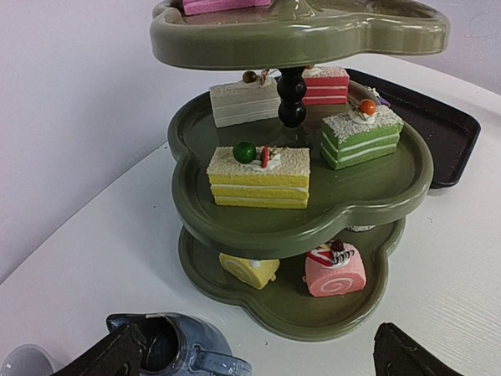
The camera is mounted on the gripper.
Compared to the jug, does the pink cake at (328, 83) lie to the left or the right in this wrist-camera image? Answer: right
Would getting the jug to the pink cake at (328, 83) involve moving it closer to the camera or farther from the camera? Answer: farther
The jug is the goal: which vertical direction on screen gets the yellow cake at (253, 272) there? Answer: down
